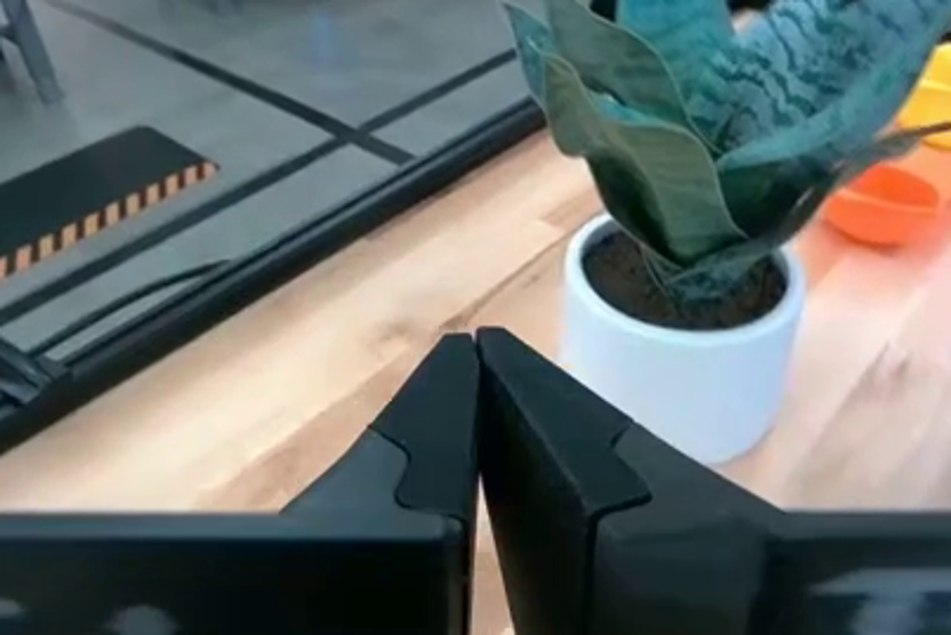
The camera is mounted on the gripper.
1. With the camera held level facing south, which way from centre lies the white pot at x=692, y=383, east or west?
West.
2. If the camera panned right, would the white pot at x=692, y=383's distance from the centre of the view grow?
No.
